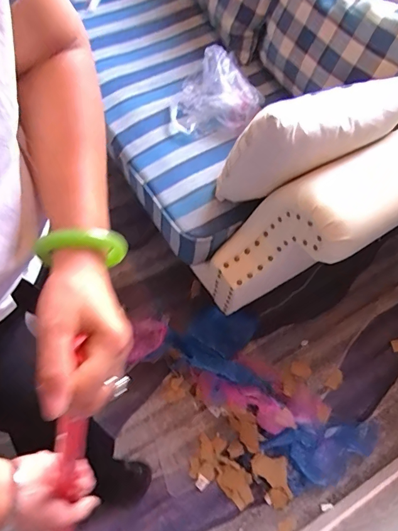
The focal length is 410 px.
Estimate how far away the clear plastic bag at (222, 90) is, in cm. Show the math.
Endpoints: (225, 49), (172, 133)
True size ≈ 27.8 cm
Size in pixels = √((225 − 172)² + (133 − 49)²) = 99 px
Depth = focal length × true size ÷ size in pixels = 410 × 27.8 ÷ 99 = 115.1 cm
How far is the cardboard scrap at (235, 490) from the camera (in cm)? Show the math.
Endpoints: (219, 465), (251, 503)
True size ≈ 13.9 cm
Size in pixels = √((251 − 219)² + (503 − 465)²) = 50 px
Depth = focal length × true size ÷ size in pixels = 410 × 13.9 ÷ 50 = 114.0 cm
